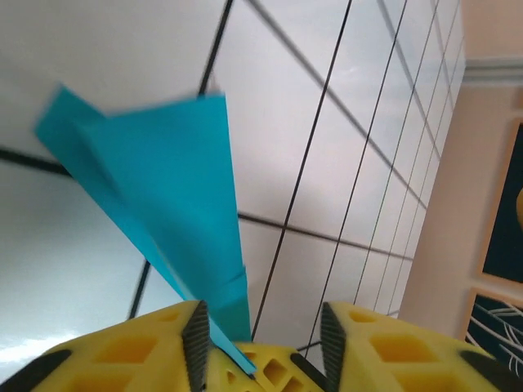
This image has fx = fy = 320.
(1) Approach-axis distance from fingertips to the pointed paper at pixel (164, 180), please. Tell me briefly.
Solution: Looks like 5.4 centimetres.
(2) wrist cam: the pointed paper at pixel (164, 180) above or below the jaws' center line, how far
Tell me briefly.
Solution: The pointed paper at pixel (164, 180) is 2.0 centimetres up.
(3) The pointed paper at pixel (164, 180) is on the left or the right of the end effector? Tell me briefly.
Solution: I'd say left.
